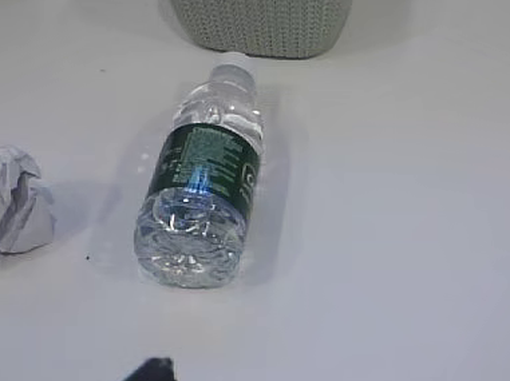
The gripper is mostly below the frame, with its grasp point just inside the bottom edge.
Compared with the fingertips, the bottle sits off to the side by 7.8 cm to the left.
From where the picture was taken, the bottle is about 35.5 cm away.
